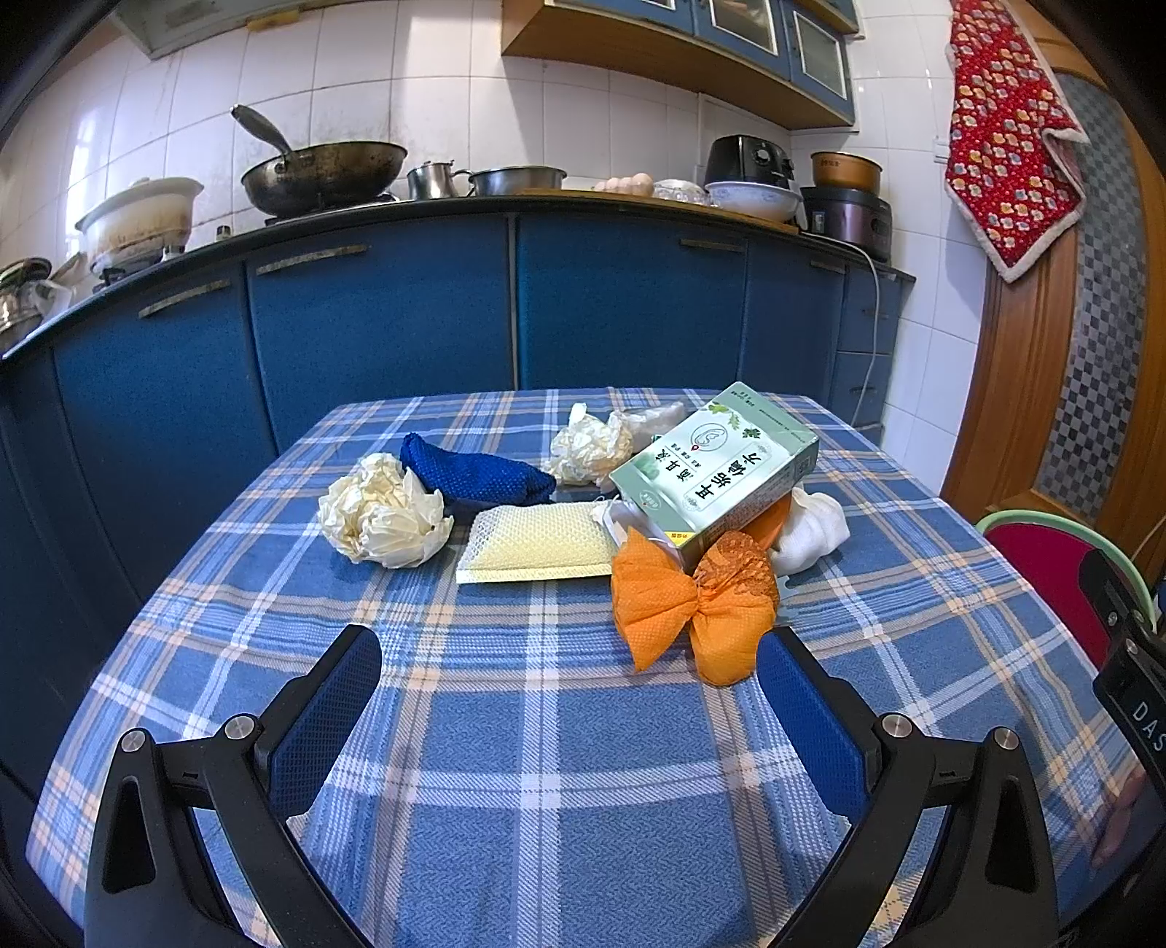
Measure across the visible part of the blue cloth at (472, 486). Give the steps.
Actual size ~ 3.2 cm
Opposite edges: (467, 508), (482, 453)
Size in pixels = sqrt((482 - 467)**2 + (508 - 453)**2) = 57 px
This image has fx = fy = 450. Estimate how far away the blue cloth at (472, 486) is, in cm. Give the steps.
Depth = focal length * actual size / size in pixels = 450 * 3.2 / 57 = 25.3 cm
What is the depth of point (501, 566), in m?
0.203
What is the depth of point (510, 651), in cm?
17.7
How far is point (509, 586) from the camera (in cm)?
21.3
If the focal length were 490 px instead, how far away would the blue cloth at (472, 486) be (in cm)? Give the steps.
Depth = focal length * actual size / size in pixels = 490 * 3.2 / 57 = 27.5 cm
